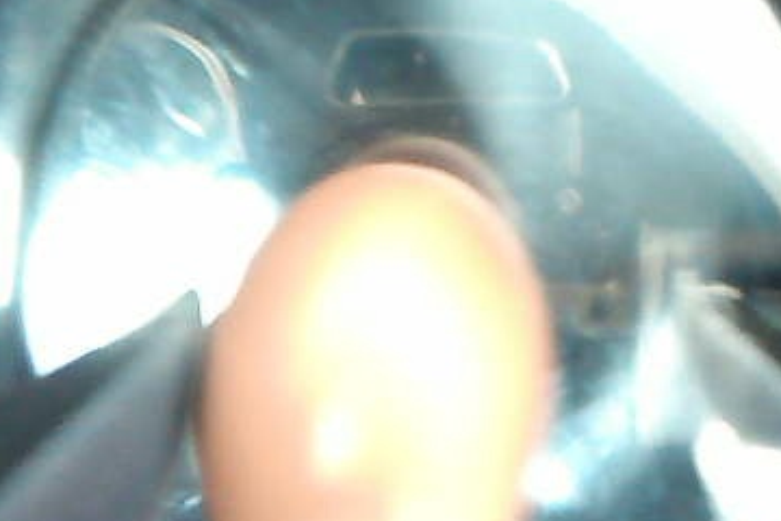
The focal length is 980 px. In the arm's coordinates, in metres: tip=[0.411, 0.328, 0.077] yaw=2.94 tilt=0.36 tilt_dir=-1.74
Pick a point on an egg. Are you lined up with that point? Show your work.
Egg: pixel (376, 394)
Spot straight below the gripper: (461, 305)
Offset right in the image: about -0.008 m
Offset up in the image: about -0.002 m
Image right, in the arm's axes = (cos(yaw), sin(yaw)) = (cos(2.94), sin(2.94)) = (-0.980, 0.200)
Image up, in the arm's axes = (-sin(yaw), cos(yaw)) = (-0.200, -0.980)
Move = offset right * image right + offset up * image up = -0.008 * (-0.980, 0.200) + (-0.002) * (-0.200, -0.980) = (0.008, 0.000) m
New position = tip + move = (0.411, 0.328) + (0.008, 0.000) = (0.419, 0.328) m
Length of the move = sqrt(0.008^2 + 0.000^2) = 0.008 m
Lined up (within 0.02 m)? 0.008 < 0.02, so yes
